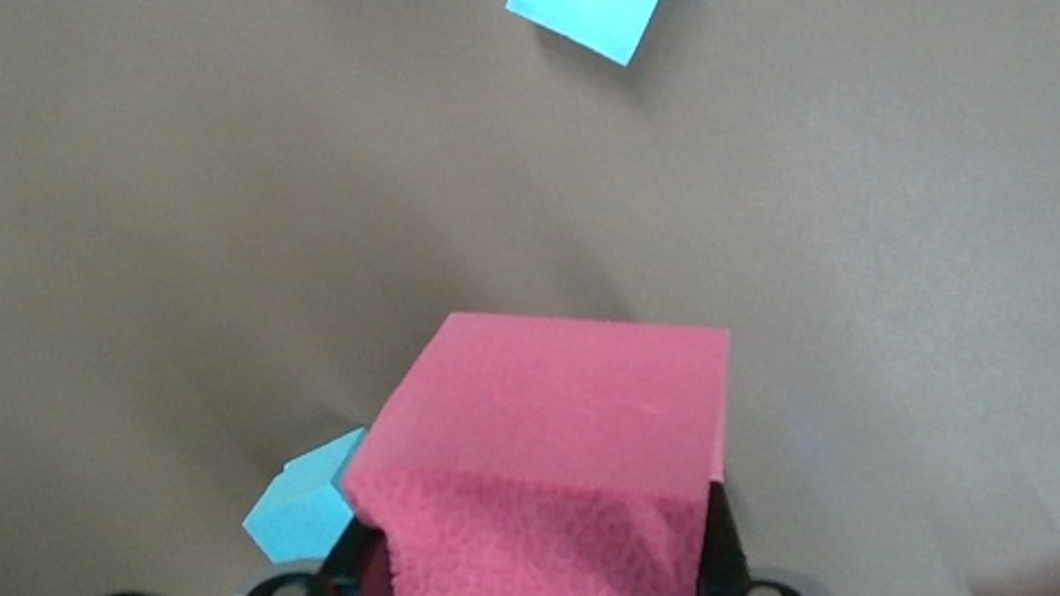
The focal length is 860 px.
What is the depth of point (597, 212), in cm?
45.5
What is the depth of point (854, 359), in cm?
47.3
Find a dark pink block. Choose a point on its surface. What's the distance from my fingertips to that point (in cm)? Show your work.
Where the fingertips would meet: pixel (549, 551), depth ≈ 16.4 cm
Dark pink block: pixel (535, 467), depth ≈ 13.0 cm
Ahead = object depth − fingertip depth = 13.0 − 16.4 = -3.4 cm
Right of the fingertips ≈ 0.0 cm
Down from the fingertips ≈ -2.6 cm
Straight-line distance = √(ahead² + right² + down²) = √((-3.4)² + 0.0² + (-2.6)²) = 4.3 cm
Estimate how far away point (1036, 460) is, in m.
0.487
